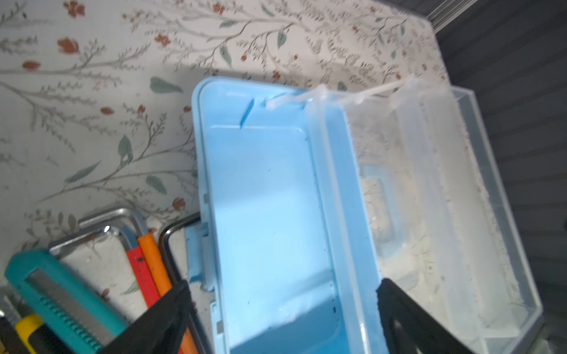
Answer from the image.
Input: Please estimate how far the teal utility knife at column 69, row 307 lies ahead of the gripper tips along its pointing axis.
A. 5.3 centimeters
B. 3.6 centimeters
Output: B. 3.6 centimeters
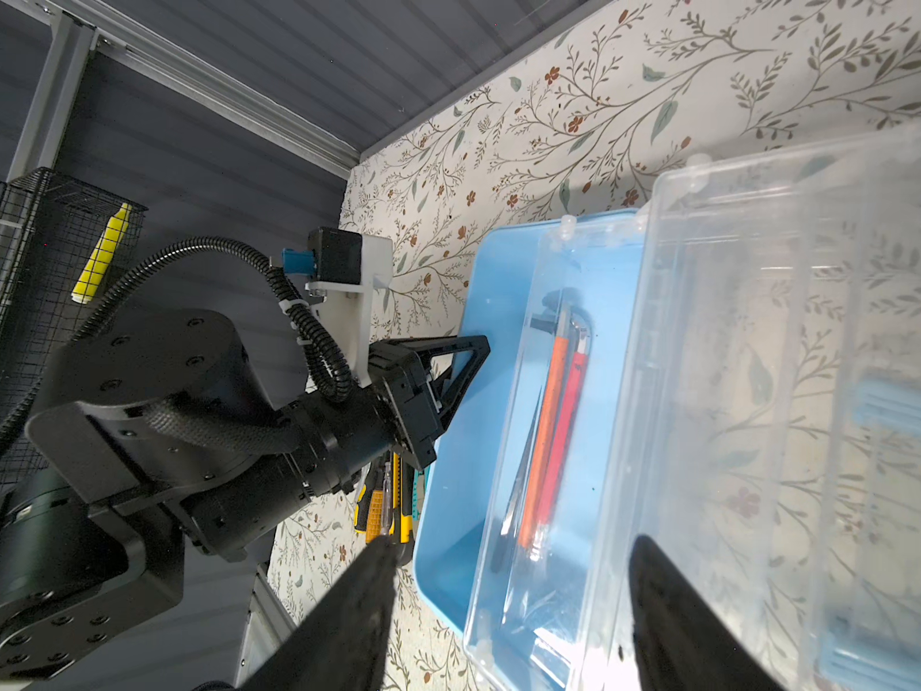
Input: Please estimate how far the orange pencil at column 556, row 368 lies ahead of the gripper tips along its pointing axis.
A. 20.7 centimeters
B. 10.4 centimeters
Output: A. 20.7 centimeters
